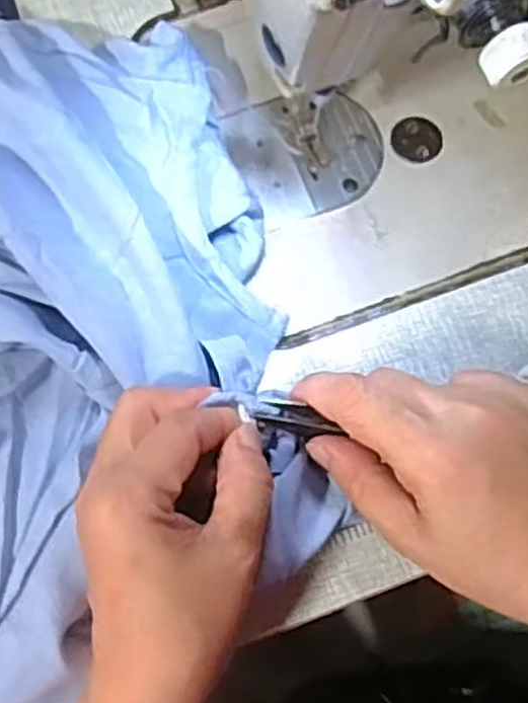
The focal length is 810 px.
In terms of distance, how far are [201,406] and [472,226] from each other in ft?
0.547

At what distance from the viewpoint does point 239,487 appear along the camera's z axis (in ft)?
0.947

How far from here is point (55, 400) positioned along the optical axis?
1.123 feet

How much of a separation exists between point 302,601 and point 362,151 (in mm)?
213

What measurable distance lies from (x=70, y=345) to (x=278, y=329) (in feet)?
0.306

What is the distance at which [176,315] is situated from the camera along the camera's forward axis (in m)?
0.329

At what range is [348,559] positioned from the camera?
33.9 cm

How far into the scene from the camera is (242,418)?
1.019ft

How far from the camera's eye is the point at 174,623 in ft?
0.883

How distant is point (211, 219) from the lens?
36.2 cm

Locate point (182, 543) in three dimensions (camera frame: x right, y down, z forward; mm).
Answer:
(-28, 66, 271)

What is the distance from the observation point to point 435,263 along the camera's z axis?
380mm

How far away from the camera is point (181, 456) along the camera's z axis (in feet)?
0.930

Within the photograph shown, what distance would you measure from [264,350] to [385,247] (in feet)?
0.253

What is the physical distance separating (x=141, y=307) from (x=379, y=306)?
112 millimetres

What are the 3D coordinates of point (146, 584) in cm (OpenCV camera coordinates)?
(-4.0, 8.0, 26.8)

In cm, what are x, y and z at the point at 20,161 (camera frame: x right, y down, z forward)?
(-10.4, -8.0, 34.8)

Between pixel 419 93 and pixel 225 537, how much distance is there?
0.248m

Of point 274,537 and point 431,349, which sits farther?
point 431,349
